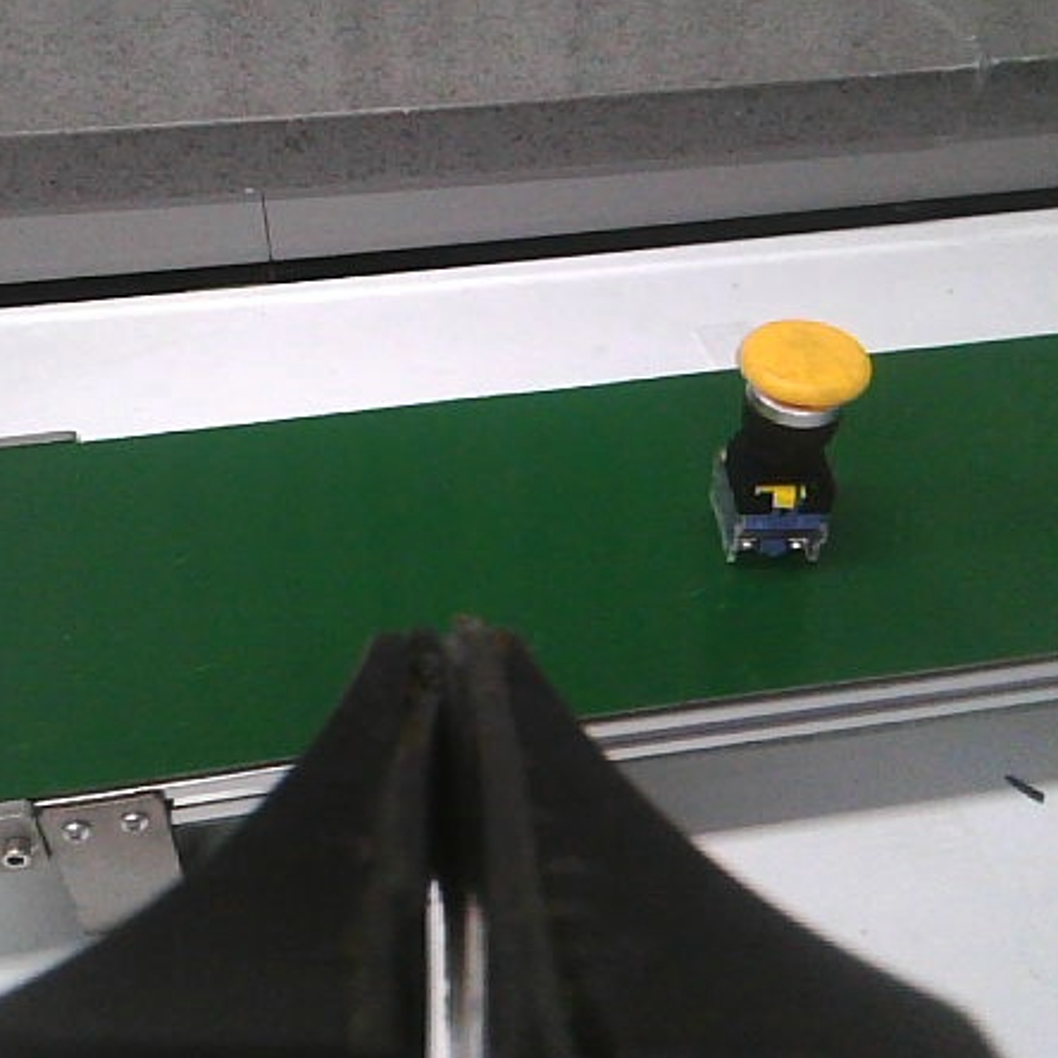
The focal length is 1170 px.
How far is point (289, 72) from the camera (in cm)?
60.0
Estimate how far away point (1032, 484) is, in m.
0.40
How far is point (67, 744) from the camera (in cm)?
33.3
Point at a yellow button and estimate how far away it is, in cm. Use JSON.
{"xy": [797, 361], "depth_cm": 34.7}
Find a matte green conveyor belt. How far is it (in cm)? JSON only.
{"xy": [96, 613], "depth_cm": 37.1}
